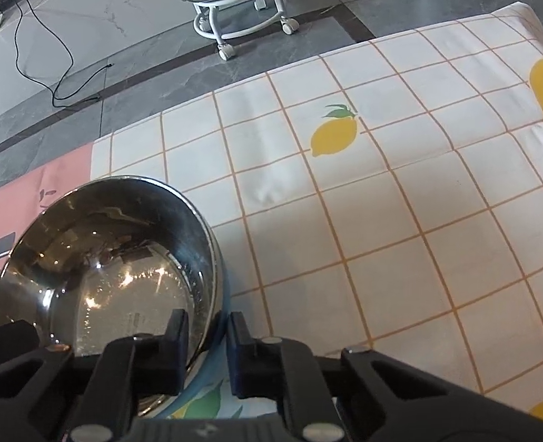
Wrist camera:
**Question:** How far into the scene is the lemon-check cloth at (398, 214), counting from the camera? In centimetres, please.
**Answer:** 23.0 cm.

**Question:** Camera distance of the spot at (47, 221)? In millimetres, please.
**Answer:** 164 mm.

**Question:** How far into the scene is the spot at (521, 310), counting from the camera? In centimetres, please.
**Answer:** 18.4 cm.

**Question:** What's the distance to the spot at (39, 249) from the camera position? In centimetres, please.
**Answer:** 16.5 cm.

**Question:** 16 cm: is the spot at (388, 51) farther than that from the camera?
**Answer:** Yes.

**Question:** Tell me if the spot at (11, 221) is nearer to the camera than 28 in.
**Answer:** Yes.

